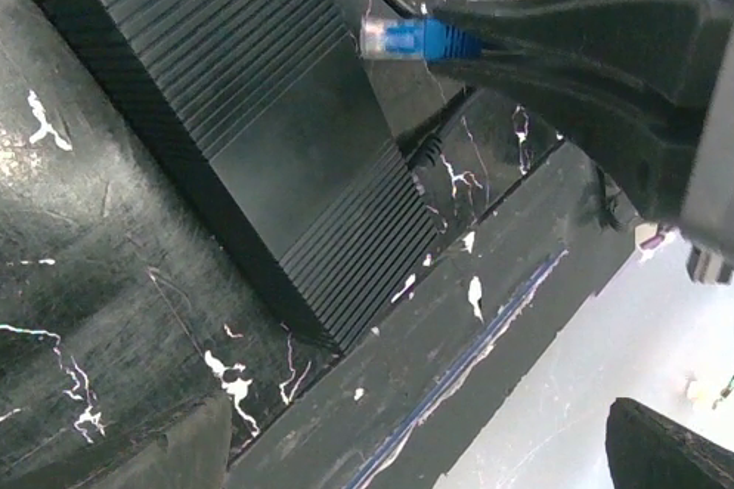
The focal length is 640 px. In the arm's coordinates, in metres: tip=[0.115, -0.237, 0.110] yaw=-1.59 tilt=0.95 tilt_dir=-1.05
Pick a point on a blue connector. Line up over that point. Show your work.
Blue connector: at (412, 39)
Where the gripper would land: (179, 301)
Error right in the image ≈ 0.084 m
Error up in the image ≈ 0.078 m
Image right, in the arm's axes = (cos(yaw), sin(yaw)) = (cos(-1.59), sin(-1.59)) = (-0.019, -1.000)
Image up, in the arm's axes = (-sin(yaw), cos(yaw)) = (1.000, -0.019)
Move = error right * image right + error up * image up = 0.084 * (-0.019, -1.000) + 0.078 * (1.000, -0.019) = (0.076, -0.085) m
Goal = tip + move = (0.115, -0.237) + (0.076, -0.085) = (0.191, -0.322) m
Distance to move = sqrt(0.076^2 + (-0.085)^2) = 0.114 m
Lined up to begin with (within 0.02 m)? 0.114 >= 0.02, so no
